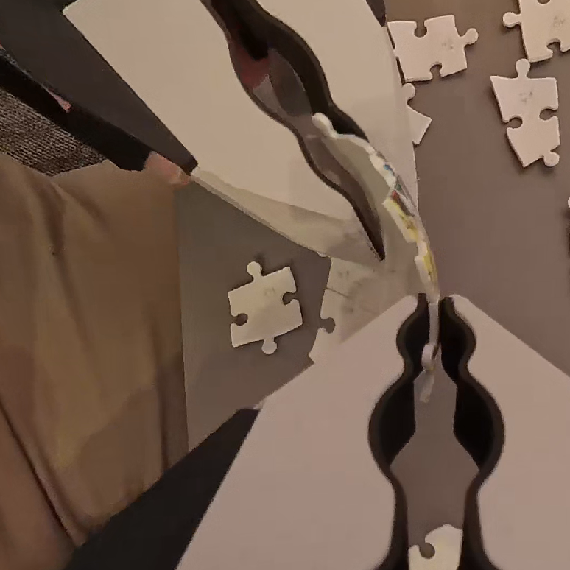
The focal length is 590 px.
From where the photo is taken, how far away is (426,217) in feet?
0.759

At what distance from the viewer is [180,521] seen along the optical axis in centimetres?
7.9

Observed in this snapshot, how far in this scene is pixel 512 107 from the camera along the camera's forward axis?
0.742ft

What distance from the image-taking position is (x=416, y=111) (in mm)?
247

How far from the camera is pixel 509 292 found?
0.208 metres

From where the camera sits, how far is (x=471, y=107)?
0.775 ft
